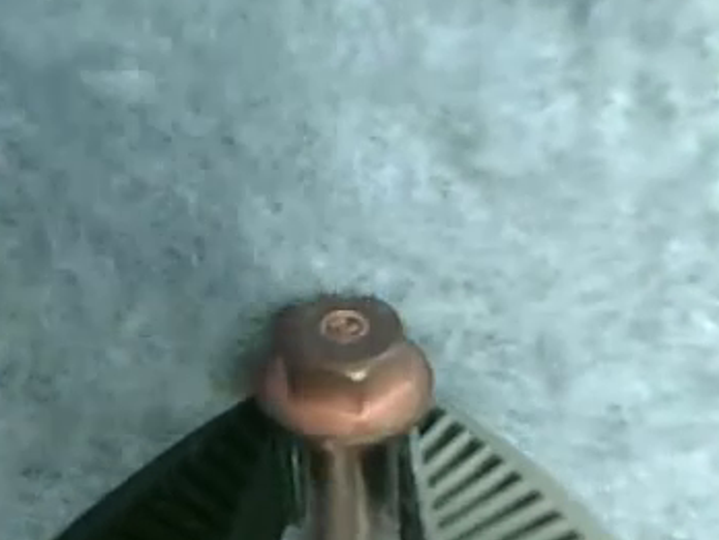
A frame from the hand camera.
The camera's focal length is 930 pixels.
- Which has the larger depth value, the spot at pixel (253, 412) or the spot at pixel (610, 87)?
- Looks like the spot at pixel (253, 412).
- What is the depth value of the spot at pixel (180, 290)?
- Roughly 0.117 m.
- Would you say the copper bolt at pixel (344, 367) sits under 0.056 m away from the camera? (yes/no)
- No.
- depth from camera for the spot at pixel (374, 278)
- Around 0.113 m.
